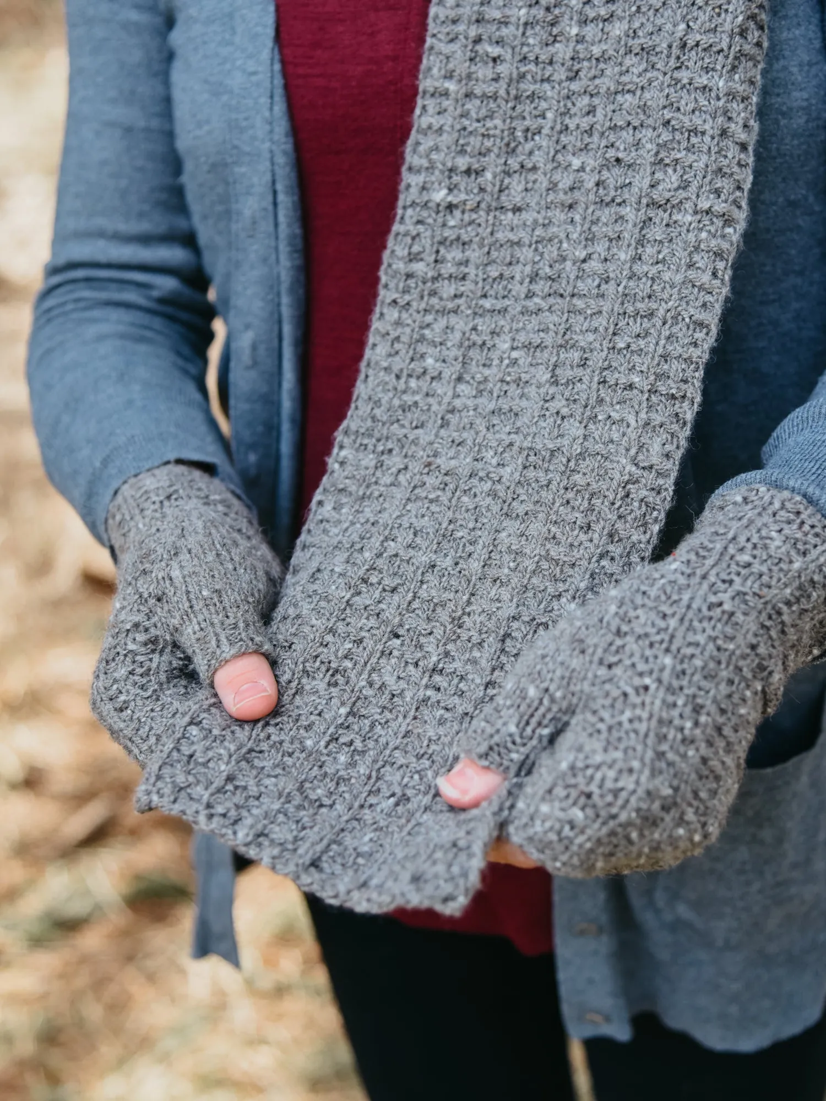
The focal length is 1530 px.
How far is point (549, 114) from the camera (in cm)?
67.6
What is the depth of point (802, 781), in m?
0.76
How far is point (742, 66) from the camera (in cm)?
63.4
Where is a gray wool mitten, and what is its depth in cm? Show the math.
Pixel: (177, 600)
Edge pixels: (140, 761), (208, 474)
Size in the image = sqrt((208 - 140)**2 + (761 - 474)**2) = 295 px
Real size ~ 13.0 cm
Depth = focal length * real size / size in the image = 1530 * 13.0 / 295 = 67.4 cm
